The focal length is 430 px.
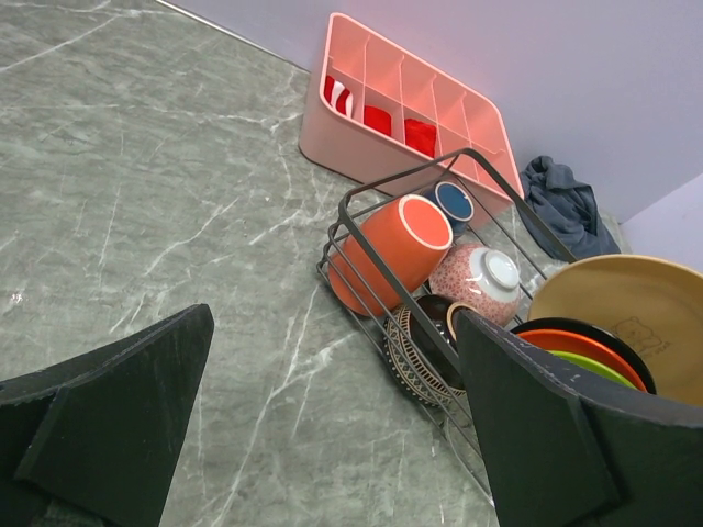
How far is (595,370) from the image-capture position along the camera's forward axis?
1.145 ft

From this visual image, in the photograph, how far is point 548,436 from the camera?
8.1 cm

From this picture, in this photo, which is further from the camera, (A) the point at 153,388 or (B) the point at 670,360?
(B) the point at 670,360

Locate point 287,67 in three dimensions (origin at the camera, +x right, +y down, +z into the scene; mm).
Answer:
(-91, -287, 617)

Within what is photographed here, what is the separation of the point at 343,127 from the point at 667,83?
57.6 cm

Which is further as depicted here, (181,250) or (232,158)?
(232,158)

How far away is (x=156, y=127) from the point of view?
44.4 centimetres

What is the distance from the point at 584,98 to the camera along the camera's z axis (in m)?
0.705

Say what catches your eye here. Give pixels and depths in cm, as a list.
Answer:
- small dark-blue cup (454, 201): 44.7 cm
- orange mug (390, 258): 35.8 cm
- pinkish speckled bowl (481, 279): 45.7 cm
- dark-brown bowl (424, 348): 38.0 cm

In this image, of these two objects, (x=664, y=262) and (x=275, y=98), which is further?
(x=275, y=98)

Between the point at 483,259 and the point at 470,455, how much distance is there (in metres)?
0.200

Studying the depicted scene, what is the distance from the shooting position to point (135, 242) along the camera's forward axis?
368mm

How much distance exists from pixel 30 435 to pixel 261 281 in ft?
1.132

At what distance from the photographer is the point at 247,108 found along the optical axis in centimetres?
52.9

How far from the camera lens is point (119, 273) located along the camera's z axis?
347mm

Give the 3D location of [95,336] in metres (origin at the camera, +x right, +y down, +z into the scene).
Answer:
(-0.188, 0.052, 0.315)

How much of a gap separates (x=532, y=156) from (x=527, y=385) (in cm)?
81.1

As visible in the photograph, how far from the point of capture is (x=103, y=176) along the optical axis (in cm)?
38.6
